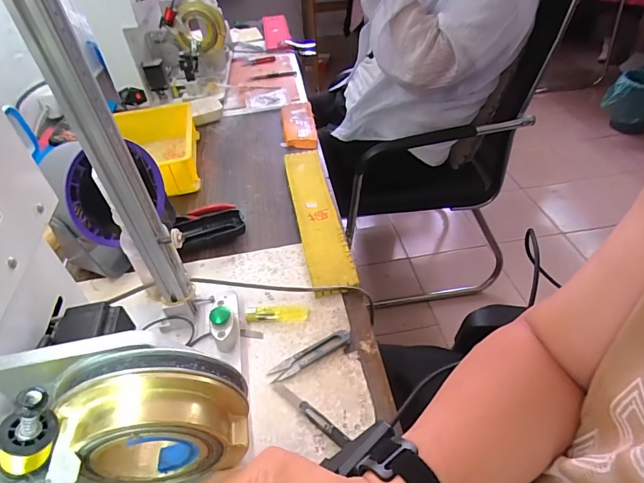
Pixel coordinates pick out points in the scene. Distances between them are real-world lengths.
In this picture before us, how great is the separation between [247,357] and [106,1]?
72.1cm

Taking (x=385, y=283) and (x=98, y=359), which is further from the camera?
(x=385, y=283)

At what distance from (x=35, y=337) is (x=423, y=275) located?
54.39 inches

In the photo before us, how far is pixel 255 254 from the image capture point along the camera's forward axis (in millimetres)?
599

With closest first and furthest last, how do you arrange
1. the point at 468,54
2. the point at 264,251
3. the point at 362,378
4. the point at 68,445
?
the point at 68,445, the point at 362,378, the point at 264,251, the point at 468,54

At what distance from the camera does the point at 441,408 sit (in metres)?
0.337

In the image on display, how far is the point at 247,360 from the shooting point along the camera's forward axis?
0.467 metres

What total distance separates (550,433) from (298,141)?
645 millimetres

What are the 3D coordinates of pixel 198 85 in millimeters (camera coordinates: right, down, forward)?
(-277, -352, 906)

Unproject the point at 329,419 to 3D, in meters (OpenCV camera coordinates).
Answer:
(0.007, 0.186, 0.419)

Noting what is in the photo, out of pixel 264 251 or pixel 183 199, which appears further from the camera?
pixel 183 199

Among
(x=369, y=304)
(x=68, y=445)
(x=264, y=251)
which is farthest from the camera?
(x=264, y=251)

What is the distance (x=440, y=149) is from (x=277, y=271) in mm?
657

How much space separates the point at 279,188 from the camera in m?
0.730

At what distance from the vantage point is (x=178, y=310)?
1.523ft

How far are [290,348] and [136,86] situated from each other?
72.4cm

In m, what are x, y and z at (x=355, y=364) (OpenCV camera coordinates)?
(0.038, 0.140, 0.457)

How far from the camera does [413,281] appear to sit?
1.428 m

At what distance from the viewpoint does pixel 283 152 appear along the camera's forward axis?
81.8 cm

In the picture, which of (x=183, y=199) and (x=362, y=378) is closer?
(x=362, y=378)

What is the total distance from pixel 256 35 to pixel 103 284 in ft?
3.120

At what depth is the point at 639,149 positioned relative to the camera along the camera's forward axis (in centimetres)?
183.5

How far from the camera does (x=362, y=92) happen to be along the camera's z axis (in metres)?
0.981
